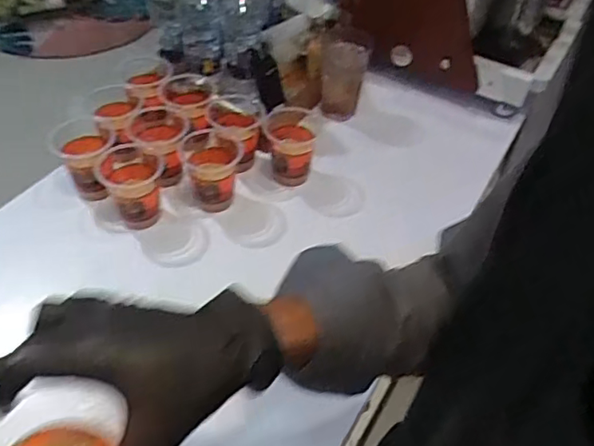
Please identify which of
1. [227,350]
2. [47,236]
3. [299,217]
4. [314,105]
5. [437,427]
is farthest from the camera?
[314,105]

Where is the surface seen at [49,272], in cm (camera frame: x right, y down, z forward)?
(-32.8, 6.5, 74.8)

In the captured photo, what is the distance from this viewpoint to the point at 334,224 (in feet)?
2.819

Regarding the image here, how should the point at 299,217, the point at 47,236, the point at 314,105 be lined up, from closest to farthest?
the point at 47,236
the point at 299,217
the point at 314,105

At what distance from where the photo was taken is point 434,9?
101.2 centimetres

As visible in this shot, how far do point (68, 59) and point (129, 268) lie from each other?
2.119 meters

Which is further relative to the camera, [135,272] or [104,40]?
[104,40]

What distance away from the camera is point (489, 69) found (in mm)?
1014

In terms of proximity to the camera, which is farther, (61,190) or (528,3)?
(528,3)

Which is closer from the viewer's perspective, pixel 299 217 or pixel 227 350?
pixel 227 350

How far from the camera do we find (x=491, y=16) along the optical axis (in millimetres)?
1037

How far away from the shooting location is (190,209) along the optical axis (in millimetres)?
850

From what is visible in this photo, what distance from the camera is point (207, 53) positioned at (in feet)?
2.976

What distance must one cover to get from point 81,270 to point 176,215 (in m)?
0.154

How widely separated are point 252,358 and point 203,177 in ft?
1.558

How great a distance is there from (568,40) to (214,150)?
75.1cm

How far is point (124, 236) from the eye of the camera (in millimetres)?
807

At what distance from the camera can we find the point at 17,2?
2513 millimetres

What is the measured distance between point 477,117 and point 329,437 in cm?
65.2

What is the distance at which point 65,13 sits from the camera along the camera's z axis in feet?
8.066

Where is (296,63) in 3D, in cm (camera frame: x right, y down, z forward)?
(-0.1, -30.0, 106.6)

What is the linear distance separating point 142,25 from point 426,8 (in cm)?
195.0

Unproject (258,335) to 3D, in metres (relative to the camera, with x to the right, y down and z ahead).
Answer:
(-0.024, 0.069, 0.347)
